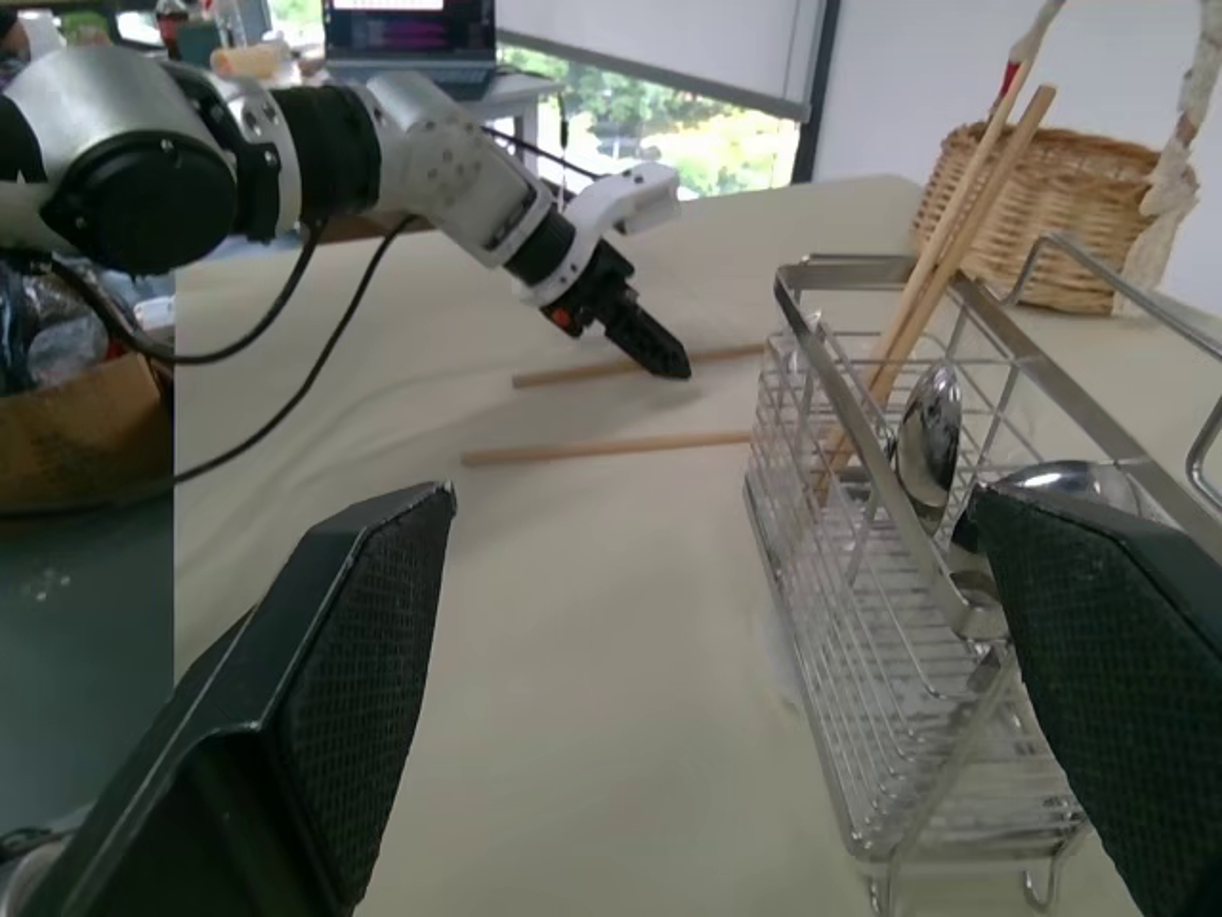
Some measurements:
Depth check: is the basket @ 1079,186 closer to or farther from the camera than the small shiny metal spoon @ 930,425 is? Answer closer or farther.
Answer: farther
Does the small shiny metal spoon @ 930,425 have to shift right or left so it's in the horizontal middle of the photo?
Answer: left
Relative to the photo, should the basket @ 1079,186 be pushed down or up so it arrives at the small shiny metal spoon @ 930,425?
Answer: down
